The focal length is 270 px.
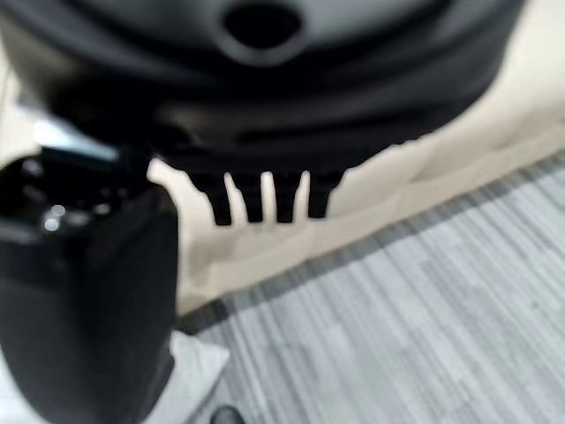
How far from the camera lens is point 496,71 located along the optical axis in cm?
6.5

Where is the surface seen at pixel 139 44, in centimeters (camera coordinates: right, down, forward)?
(-2.3, -2.9, 4.3)

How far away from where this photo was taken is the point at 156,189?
0.263 feet

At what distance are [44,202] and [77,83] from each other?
36 mm

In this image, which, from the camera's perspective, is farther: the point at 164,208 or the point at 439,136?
the point at 439,136

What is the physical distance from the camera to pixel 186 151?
0.068m

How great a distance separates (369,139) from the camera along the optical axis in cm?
6.4

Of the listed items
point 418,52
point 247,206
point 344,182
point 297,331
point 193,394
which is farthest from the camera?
point 297,331

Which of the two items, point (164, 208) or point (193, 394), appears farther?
point (193, 394)

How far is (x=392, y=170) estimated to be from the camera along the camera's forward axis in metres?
0.428

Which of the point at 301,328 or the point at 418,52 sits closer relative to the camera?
the point at 418,52

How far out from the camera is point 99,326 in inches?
3.09

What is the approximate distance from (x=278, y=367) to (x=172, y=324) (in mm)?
558

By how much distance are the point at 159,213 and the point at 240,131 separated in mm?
43

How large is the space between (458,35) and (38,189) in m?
0.103

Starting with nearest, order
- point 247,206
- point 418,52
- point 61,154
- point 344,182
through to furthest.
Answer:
1. point 418,52
2. point 61,154
3. point 247,206
4. point 344,182

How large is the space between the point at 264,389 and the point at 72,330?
60.7 cm

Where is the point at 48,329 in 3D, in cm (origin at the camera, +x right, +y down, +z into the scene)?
(-6.6, 3.1, 7.4)

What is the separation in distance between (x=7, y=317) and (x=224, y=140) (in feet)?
0.256

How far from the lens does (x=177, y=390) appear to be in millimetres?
466

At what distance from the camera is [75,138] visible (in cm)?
6.9

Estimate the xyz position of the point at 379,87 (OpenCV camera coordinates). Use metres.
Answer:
(0.019, -0.026, 0.051)

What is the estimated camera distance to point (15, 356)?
82 mm
